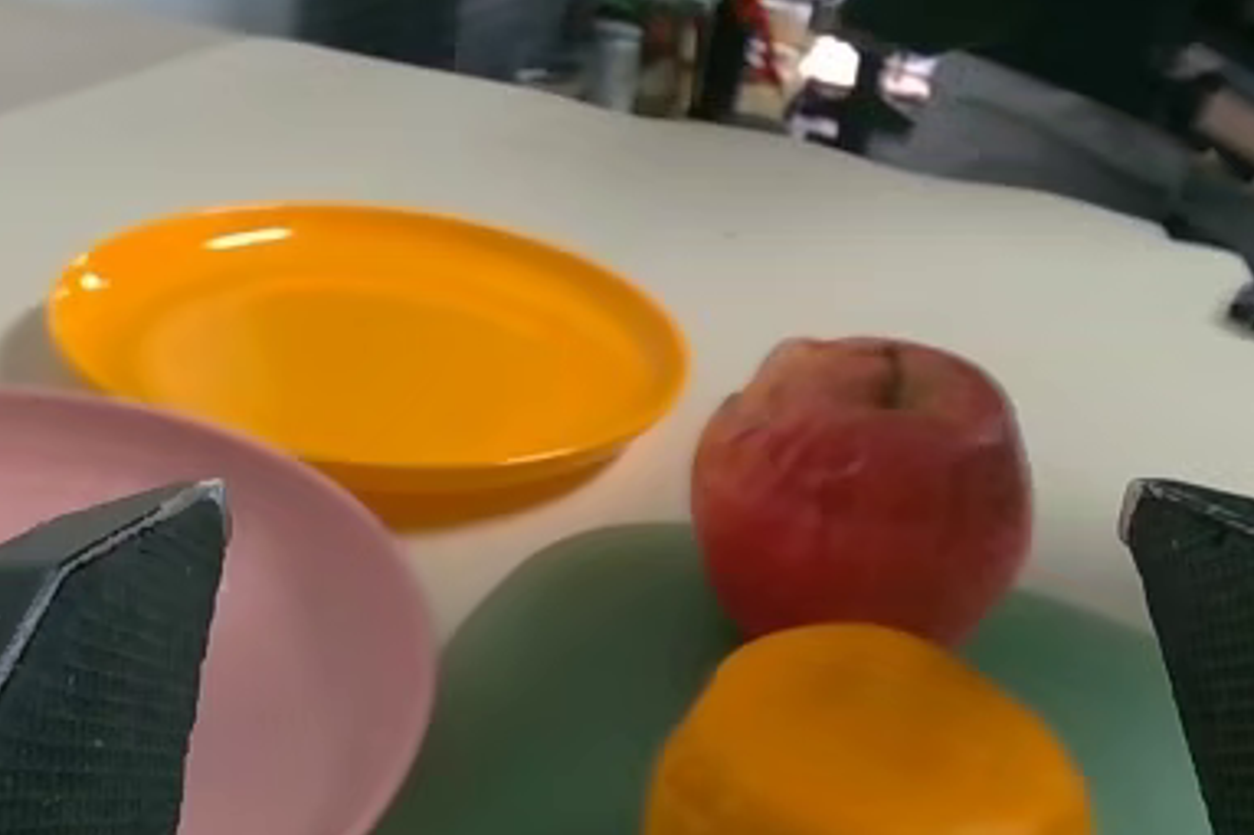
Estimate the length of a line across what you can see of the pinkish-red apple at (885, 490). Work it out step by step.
Physical size ≈ 7.5 cm
Endpoints: (692, 481), (1032, 498)
Apparent size = √((1032 - 692)² + (498 - 481)²) = 340 px
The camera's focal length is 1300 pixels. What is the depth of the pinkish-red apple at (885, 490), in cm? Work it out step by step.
Distance from the camera = focal length × physical size / apparent size = 1300 × 7.5 / 340 = 28.7 cm
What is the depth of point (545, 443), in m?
0.389
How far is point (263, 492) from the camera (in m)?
0.318
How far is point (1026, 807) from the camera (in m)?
0.191
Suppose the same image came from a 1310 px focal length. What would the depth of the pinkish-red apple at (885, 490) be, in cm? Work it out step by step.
Distance from the camera = focal length × physical size / apparent size = 1310 × 7.5 / 340 = 28.9 cm
